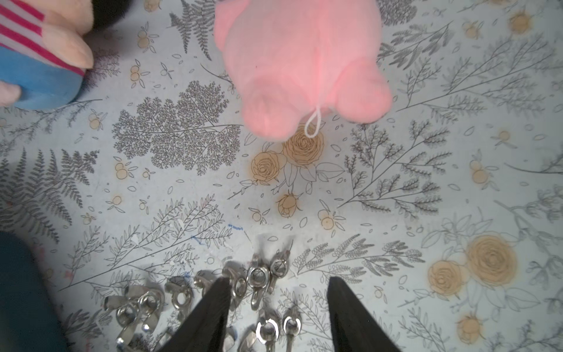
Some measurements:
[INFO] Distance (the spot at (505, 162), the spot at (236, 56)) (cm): 23.9
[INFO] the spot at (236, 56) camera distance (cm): 12.6
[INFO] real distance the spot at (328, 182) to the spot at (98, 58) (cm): 27.0
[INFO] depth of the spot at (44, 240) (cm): 19.0
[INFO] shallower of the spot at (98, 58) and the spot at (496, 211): spot at (496, 211)
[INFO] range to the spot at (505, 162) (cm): 17.3
